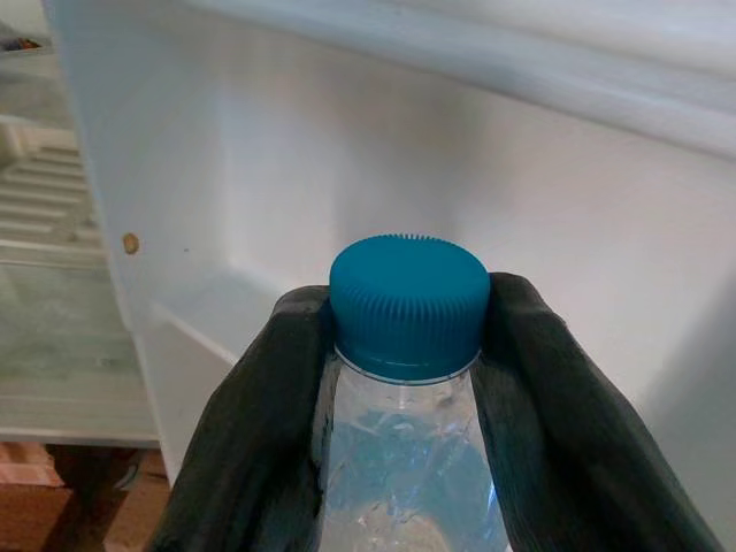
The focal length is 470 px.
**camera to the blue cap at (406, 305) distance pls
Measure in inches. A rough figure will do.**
About 3 in

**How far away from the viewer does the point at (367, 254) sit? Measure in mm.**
About 91 mm

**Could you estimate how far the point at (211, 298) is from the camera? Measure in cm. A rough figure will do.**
About 31 cm

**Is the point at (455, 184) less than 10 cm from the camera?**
No

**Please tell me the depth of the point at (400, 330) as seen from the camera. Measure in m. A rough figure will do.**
About 0.07 m

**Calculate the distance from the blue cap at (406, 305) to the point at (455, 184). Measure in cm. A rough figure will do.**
About 14 cm

